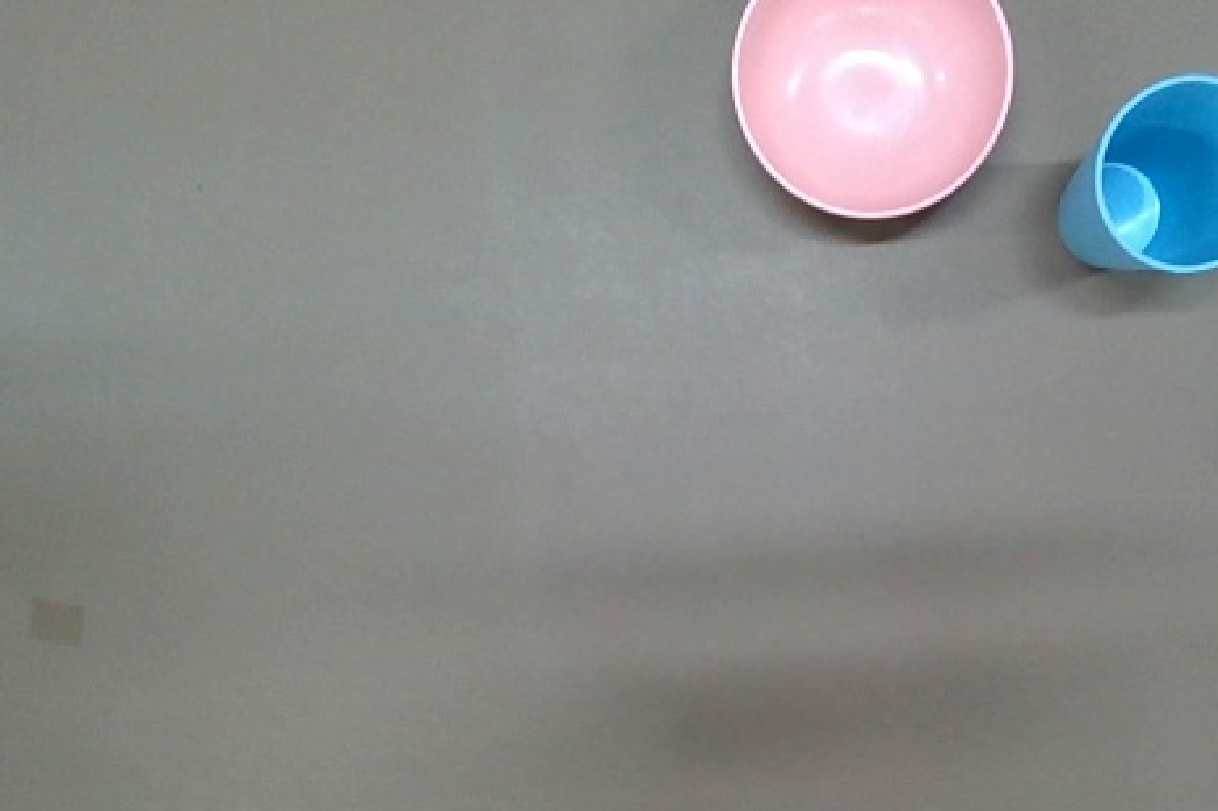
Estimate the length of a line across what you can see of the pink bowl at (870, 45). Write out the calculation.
Real span ≈ 13.5 cm
Edges: (733, 70), (1011, 70)
Span in the image = 1011 - 733 = 278 px
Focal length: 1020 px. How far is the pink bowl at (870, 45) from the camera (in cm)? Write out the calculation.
Distance from the camera = focal length * real span / span in the image = 1020 * 13.5 / 278 = 49.5 cm
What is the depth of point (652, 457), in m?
0.567
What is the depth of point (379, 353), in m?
0.560
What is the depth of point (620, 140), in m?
0.543
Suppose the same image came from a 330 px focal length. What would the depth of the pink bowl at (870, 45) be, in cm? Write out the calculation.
Distance from the camera = focal length * real span / span in the image = 330 * 13.5 / 278 = 16.0 cm
